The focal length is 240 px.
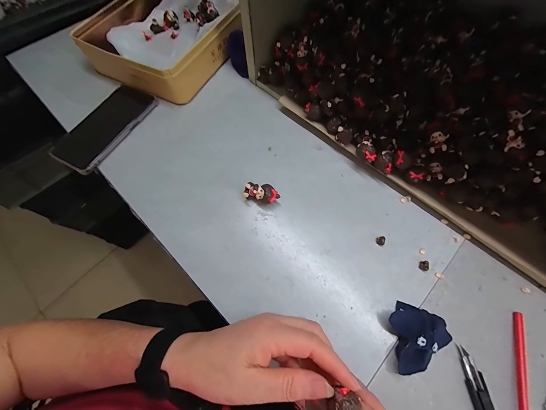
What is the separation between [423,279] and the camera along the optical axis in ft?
0.888

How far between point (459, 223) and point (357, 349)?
7.77 inches

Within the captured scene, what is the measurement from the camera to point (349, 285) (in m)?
0.270

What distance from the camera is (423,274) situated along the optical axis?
0.896 ft

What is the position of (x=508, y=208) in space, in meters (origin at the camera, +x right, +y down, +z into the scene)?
(0.270, 0.004, 0.271)

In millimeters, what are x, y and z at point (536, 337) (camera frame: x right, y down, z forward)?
(271, 136, 243)

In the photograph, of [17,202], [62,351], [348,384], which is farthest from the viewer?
[17,202]

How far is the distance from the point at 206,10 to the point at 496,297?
0.610 m

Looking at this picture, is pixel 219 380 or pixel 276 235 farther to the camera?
pixel 276 235

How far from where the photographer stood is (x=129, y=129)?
1.171ft

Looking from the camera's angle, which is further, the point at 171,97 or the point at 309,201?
the point at 171,97

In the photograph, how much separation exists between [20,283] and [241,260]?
5.383ft

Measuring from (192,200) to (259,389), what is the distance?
0.727 feet

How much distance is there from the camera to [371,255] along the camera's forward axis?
0.284 metres

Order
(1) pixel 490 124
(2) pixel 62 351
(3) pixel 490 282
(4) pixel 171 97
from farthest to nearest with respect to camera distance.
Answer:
(4) pixel 171 97 → (1) pixel 490 124 → (3) pixel 490 282 → (2) pixel 62 351

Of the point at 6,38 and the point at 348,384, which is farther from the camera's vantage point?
the point at 6,38

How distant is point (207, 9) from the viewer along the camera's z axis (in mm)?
430

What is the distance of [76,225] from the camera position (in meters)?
0.783

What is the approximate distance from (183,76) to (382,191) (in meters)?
0.336

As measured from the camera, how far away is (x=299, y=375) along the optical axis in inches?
7.18

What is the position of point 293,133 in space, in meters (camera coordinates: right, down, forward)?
(0.031, -0.108, 0.356)

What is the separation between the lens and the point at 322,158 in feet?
1.122

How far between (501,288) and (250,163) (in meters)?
0.334
